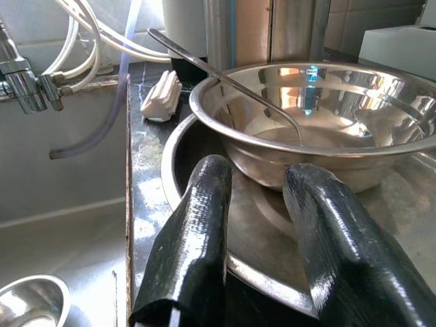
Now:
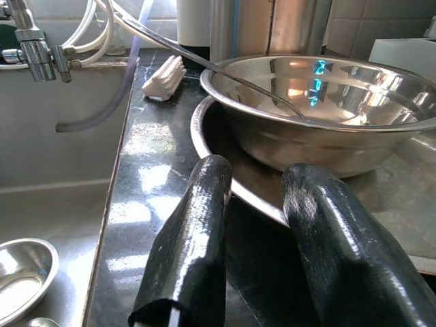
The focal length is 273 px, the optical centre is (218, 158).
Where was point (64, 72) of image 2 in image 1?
[55, 101]
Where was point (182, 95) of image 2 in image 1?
[182, 112]
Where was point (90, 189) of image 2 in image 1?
[91, 213]
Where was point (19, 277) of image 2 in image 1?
[29, 318]
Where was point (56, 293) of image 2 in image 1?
out of view
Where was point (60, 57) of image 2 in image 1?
[50, 85]
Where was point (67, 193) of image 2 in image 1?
[68, 220]
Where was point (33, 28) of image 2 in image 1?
[18, 58]
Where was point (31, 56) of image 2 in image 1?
[19, 88]
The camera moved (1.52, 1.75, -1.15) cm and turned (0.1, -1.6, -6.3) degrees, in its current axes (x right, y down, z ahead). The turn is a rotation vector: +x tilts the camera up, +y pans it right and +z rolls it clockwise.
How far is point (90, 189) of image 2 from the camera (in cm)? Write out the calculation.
Match in image 1: (91, 213)
Lens distortion: small
Without the rotation = (91, 213) rotated by (-0.1, 1.6, 6.3) degrees = (95, 199)
Shift in y = 199 - 189 = 10 px
Pixels from centre = 199 - 158 = 41 px
Depth = (focal length * move down - pixels from centre * move ahead) / shift = (273 * 1.75 - 41 * (-1.15)) / 10 = (477.75 - (-47.15)) / 10 = 524.9 / 10 = 52.5 cm
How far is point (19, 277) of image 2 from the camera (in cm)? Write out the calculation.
Match in image 1: (29, 318)
Lens distortion: small
Without the rotation = (29, 318) rotated by (-0.1, 1.6, 6.3) degrees = (24, 295)
Shift in y = 295 - 277 = 18 px
Pixels from centre = 295 - 158 = 137 px
Depth = (focal length * move down - pixels from centre * move ahead) / shift = (273 * 1.75 - 137 * (-1.15)) / 18 = (477.75 - (-157.55)) / 18 = 635.3 / 18 = 35.3 cm
